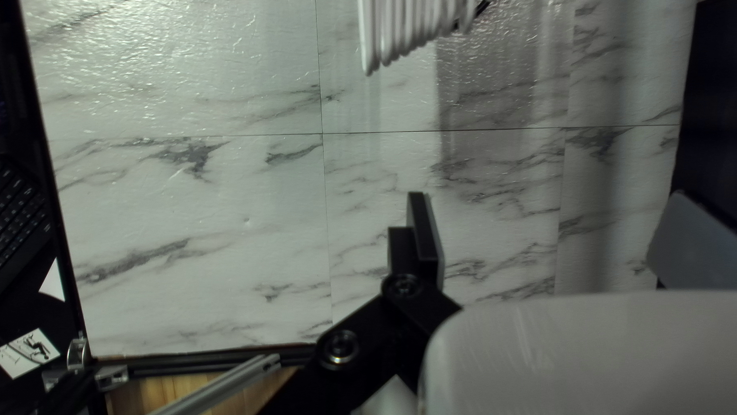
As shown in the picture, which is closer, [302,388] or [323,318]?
[302,388]

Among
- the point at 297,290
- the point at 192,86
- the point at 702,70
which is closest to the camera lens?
the point at 192,86

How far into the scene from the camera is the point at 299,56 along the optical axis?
502 millimetres

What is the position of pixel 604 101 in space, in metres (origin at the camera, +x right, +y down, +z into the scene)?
(0.312, -0.140, 0.544)

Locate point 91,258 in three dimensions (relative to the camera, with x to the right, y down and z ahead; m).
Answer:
(-0.351, 0.065, 0.522)

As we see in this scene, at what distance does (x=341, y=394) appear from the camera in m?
0.086

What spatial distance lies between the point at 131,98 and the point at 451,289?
1.555 ft

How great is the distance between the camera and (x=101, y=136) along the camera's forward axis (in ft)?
1.632

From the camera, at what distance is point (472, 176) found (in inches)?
21.48

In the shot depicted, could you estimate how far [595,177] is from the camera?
1.840 ft

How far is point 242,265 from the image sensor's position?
1.773 ft

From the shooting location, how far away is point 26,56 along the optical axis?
0.475 m

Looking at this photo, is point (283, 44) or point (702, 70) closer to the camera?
point (283, 44)

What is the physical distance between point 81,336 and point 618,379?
64.7cm

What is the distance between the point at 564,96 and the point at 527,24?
0.341 feet

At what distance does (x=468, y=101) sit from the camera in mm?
529

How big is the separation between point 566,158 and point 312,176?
13.42 inches

